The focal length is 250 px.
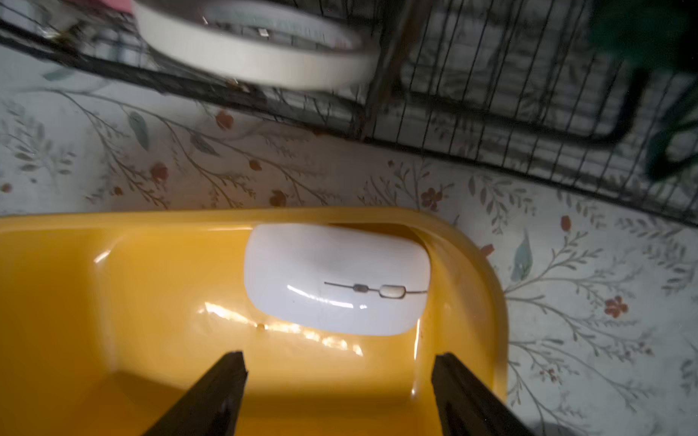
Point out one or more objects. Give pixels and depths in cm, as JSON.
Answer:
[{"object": "storage box", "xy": [107, 292], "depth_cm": 16.6}]

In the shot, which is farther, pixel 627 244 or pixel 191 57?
pixel 627 244

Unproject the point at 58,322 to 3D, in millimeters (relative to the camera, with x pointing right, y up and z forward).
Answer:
(-174, -58, 148)

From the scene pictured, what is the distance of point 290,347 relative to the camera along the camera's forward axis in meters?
0.17

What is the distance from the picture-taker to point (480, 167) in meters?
0.16

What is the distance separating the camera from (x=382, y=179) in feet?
0.53

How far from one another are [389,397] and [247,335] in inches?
4.18

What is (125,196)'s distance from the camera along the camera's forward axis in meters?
0.16

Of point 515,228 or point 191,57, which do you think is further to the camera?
point 515,228

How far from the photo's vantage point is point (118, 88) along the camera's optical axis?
0.502ft

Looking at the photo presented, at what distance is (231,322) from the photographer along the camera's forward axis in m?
0.17

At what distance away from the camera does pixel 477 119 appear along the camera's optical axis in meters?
0.15

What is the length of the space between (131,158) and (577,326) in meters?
0.32

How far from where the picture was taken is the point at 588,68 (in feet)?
0.48

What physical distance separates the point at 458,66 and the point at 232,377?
0.18 meters

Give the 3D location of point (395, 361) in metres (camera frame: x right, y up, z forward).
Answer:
(0.031, -0.091, 0.174)

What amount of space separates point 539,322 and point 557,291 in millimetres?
23

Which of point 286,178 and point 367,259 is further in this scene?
point 286,178
